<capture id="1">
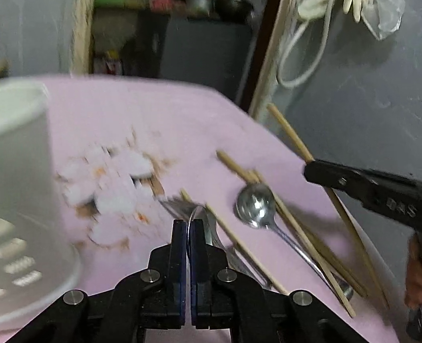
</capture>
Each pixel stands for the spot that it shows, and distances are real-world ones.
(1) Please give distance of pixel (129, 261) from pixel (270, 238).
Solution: Around 5.1 inches
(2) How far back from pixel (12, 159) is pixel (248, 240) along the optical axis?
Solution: Around 6.1 inches
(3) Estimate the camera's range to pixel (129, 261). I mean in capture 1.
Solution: Around 6.5 inches
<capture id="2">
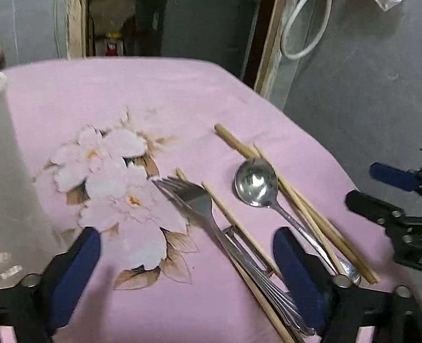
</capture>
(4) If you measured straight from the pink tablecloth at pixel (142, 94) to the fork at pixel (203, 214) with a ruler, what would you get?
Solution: Around 8.7 inches
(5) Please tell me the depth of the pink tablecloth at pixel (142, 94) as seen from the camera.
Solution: Around 12.9 inches
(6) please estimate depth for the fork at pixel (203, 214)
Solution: Around 7.3 inches
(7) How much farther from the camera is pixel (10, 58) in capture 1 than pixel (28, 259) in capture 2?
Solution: 14.9 inches
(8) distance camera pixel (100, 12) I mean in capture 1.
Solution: Around 57.2 inches
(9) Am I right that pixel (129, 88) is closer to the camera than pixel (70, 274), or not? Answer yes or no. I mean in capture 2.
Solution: No
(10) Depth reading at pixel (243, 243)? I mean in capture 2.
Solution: Around 7.5 inches
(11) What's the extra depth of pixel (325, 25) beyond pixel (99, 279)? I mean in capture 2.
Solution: Around 21.7 inches
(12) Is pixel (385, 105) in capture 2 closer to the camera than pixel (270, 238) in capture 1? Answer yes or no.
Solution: No
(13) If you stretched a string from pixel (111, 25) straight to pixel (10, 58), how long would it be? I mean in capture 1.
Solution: Around 54.0 inches
